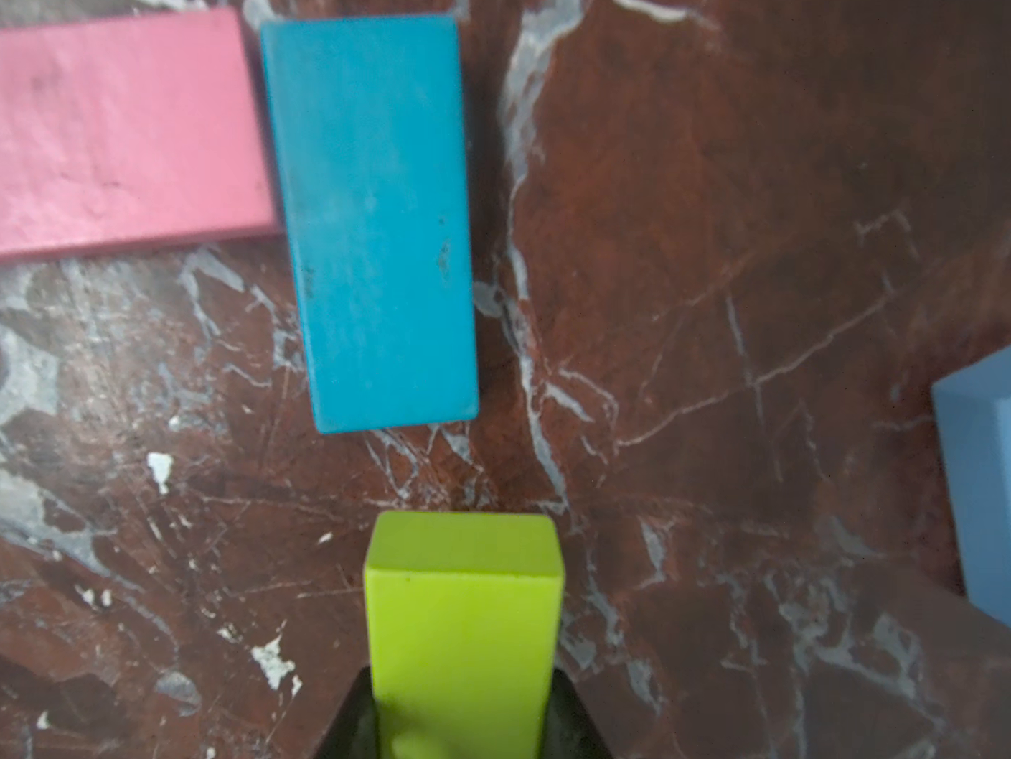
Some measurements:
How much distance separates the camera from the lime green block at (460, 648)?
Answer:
8 centimeters.
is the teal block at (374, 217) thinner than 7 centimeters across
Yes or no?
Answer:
Yes.
